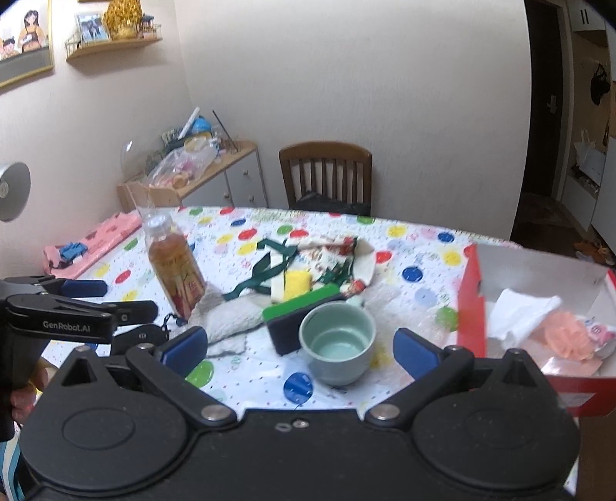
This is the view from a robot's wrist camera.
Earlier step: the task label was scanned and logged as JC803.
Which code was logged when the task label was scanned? JC803
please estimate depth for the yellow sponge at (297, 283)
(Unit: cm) 45.2 centimetres.
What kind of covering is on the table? A white tablecloth with colorful dots
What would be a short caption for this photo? Robot gripper facing a cluttered table
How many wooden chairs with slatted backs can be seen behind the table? There is one wooden chair.
